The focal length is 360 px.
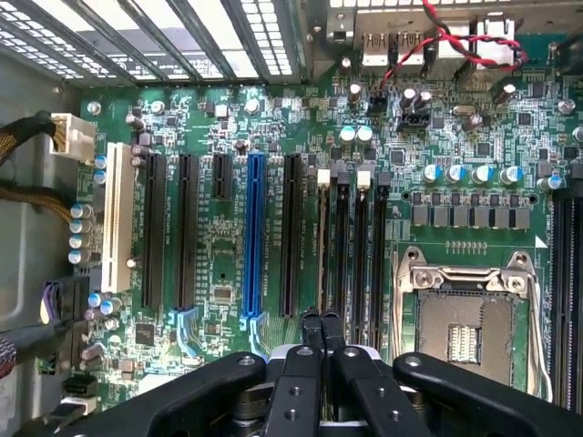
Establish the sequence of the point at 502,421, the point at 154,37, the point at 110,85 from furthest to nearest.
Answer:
the point at 110,85 → the point at 154,37 → the point at 502,421

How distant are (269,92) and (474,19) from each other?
0.109 m

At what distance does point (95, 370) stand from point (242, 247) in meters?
0.120

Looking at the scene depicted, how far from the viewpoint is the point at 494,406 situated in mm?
80

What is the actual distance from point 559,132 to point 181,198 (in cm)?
20.8

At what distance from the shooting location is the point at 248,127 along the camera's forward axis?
20.9cm

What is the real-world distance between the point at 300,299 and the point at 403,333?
59 millimetres

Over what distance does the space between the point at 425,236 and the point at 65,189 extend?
0.214 meters

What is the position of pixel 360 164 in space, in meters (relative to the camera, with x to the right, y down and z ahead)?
(0.039, -0.033, 0.201)

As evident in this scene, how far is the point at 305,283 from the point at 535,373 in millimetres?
129

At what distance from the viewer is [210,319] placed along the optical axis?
0.686 ft

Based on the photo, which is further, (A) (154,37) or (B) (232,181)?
(B) (232,181)

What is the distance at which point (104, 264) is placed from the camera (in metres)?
0.201

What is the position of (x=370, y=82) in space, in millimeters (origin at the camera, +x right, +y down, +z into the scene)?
(45, -79, 200)

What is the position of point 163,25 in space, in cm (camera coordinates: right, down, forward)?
(-5.5, -8.5, 15.2)

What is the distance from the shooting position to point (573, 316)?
184 millimetres

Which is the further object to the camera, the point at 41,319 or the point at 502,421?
the point at 41,319

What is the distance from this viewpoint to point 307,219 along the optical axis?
20.3 cm

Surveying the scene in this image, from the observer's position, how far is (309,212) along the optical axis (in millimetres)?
203

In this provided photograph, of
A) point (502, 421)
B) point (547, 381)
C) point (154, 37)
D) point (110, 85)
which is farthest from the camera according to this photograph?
point (110, 85)

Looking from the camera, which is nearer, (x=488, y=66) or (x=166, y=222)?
(x=488, y=66)

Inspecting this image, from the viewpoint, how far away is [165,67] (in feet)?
0.641

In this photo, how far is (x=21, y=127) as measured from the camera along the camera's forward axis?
0.524 feet
